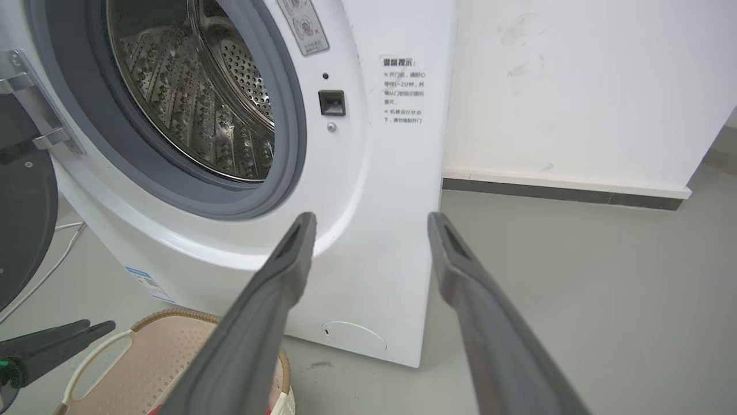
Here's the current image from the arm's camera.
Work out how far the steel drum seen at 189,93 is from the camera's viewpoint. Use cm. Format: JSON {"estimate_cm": 61.6}
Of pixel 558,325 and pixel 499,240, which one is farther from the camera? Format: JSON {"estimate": "pixel 499,240"}
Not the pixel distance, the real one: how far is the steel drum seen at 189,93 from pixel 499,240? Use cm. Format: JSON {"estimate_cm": 83.4}
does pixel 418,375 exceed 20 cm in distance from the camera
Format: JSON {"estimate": true}
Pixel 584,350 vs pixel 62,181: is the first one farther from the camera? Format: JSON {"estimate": true}
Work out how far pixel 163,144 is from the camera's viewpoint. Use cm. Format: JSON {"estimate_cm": 44.9}
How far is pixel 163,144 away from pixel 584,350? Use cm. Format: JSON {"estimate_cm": 83.0}
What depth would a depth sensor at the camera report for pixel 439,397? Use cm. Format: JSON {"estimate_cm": 47.6}
